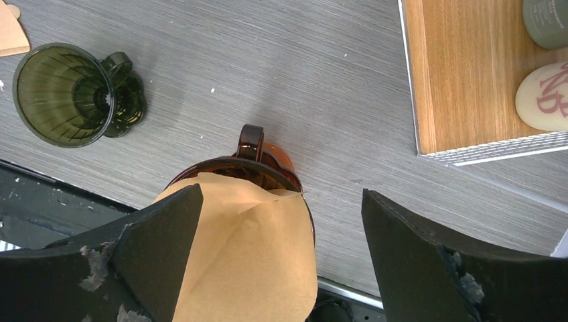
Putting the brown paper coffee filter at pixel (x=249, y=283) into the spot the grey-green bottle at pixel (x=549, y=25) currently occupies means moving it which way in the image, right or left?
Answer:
Right.
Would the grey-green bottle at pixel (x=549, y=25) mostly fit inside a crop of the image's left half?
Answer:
No.
